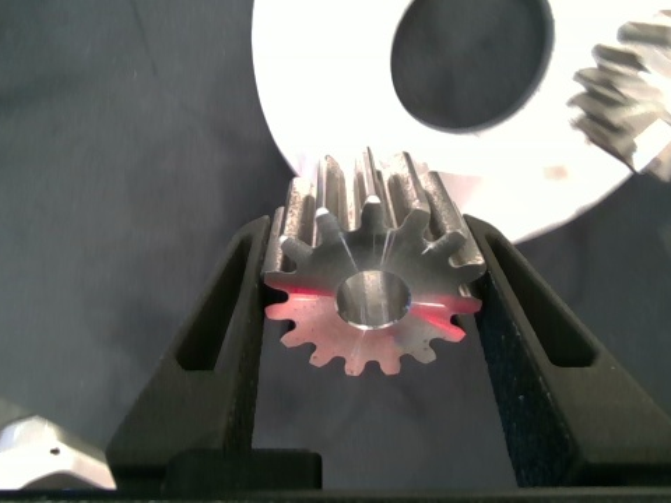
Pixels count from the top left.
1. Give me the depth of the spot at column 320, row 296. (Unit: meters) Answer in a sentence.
The depth of the spot at column 320, row 296 is 0.10 m.
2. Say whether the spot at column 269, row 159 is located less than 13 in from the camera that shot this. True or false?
True
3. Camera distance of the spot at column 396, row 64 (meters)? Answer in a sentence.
In this image, the depth of the spot at column 396, row 64 is roughly 0.15 m.
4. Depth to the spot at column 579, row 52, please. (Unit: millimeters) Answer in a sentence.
The distance between the lens and the spot at column 579, row 52 is 137 mm.
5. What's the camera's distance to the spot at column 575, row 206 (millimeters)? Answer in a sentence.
The spot at column 575, row 206 lies at roughly 162 mm from the camera.
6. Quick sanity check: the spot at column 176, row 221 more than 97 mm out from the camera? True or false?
True
